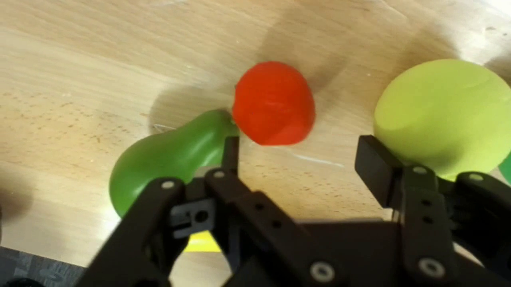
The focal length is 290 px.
(1) Could you estimate the x, y, z coordinates of the yellow ball relative to the camera? I'd like them in cm, and the axes are x right, y down, z forward.
Solution: (8.1, -1.4, 12.7)
